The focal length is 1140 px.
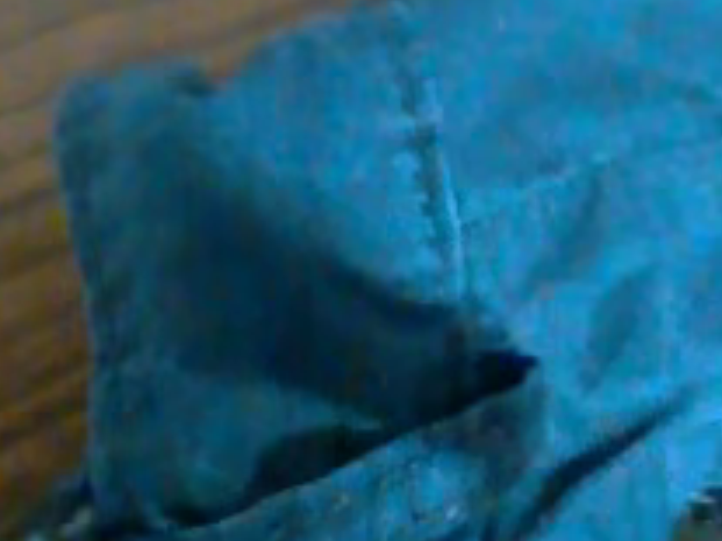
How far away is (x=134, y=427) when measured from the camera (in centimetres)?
10.7

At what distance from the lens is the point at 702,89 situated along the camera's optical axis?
142 mm

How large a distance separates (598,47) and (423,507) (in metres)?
0.058

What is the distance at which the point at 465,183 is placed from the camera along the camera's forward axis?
125 mm

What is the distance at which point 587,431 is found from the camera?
5.33 inches

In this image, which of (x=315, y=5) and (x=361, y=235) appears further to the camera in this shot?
(x=315, y=5)

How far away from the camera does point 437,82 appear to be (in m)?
0.125

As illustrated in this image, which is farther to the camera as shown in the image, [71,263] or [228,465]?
[71,263]

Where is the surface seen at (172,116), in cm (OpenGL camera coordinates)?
(-1.9, 1.5, -11.3)

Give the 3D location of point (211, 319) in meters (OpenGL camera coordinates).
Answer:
(-0.015, -0.005, -0.113)

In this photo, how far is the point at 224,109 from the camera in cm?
11.5

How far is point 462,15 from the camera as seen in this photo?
0.418 ft

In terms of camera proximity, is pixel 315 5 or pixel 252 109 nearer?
pixel 252 109

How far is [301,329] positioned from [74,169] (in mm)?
28

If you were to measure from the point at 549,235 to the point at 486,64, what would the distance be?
0.021m

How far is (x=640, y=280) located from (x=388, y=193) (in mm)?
35

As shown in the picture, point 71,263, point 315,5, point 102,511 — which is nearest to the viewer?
point 102,511

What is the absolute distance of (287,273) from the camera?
0.116 m

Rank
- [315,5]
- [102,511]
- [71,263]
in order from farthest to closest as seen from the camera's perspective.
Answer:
[315,5], [71,263], [102,511]

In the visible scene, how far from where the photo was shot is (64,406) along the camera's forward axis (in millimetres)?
133

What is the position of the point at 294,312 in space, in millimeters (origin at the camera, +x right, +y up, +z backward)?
(-7, -4, -116)
